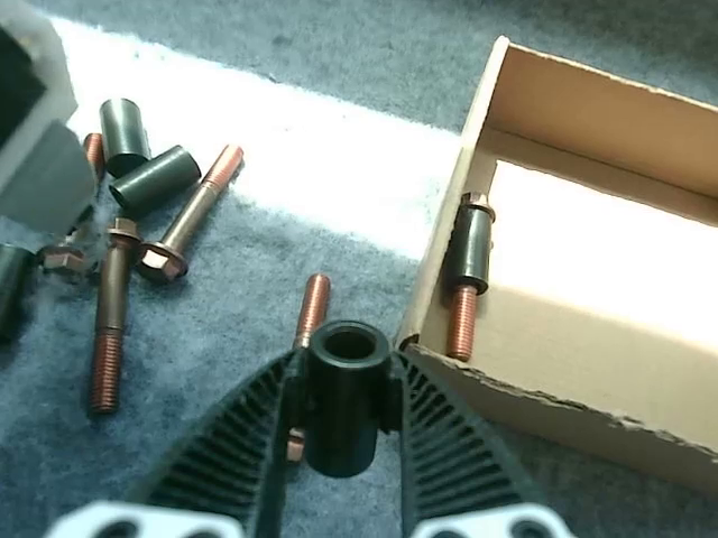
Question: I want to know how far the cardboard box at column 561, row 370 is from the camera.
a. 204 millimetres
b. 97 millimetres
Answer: a

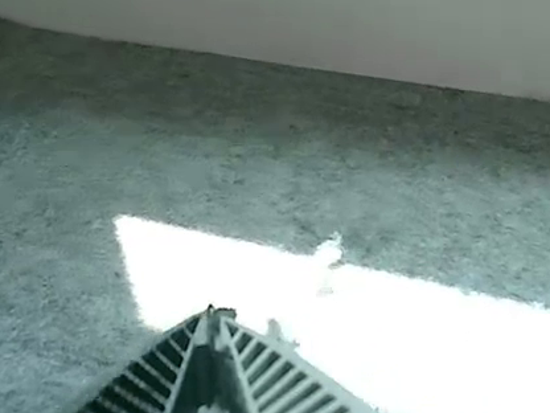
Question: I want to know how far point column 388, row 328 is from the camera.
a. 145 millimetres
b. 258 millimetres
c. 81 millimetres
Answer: b

